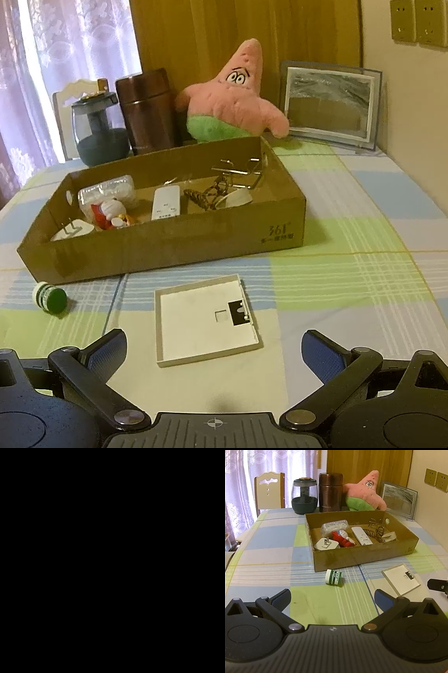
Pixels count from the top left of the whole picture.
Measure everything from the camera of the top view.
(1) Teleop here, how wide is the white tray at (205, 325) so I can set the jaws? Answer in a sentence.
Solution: The white tray at (205, 325) has a width of 90 mm.
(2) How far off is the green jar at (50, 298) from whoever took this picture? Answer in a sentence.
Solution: Relative to the camera, the green jar at (50, 298) sits at a depth of 283 mm.
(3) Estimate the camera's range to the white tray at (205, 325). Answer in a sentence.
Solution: Along the camera's viewing axis, the white tray at (205, 325) is 263 mm out.
